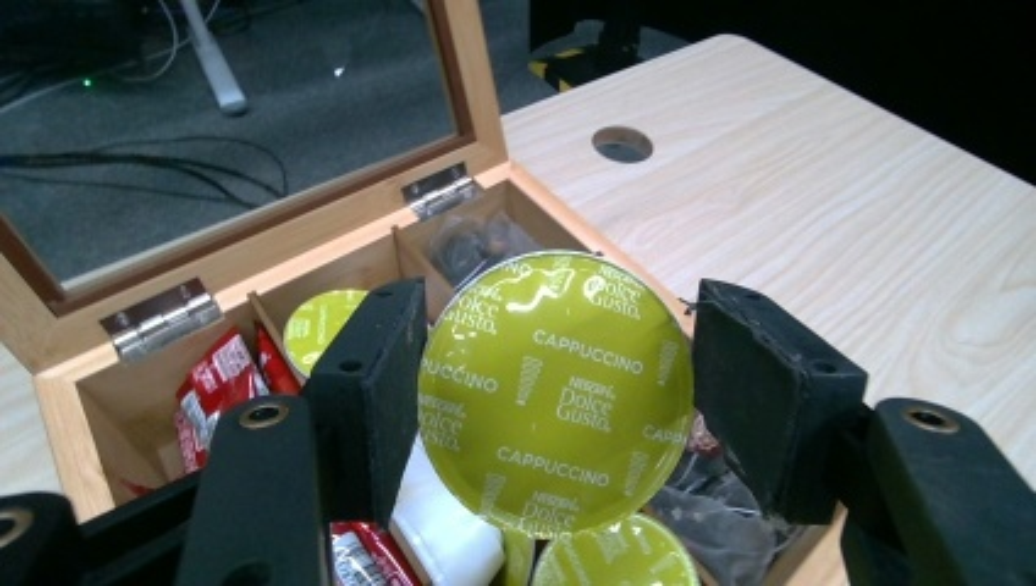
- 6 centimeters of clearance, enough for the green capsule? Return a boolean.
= true
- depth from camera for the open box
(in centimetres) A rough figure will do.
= 19
